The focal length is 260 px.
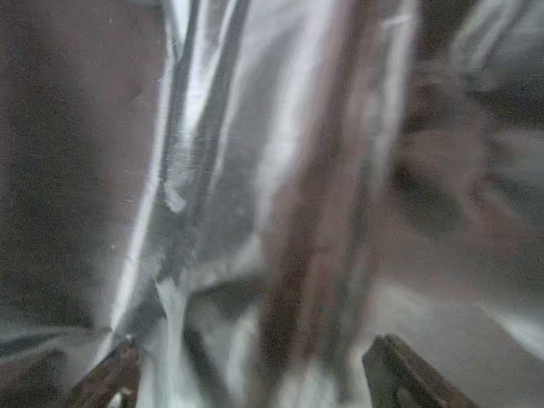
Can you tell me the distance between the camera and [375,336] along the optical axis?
139 mm

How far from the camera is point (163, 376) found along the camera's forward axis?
139mm

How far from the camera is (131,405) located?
0.237 ft

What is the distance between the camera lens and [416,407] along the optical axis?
6.5cm

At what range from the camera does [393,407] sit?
0.076 meters

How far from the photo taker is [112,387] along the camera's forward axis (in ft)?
0.208
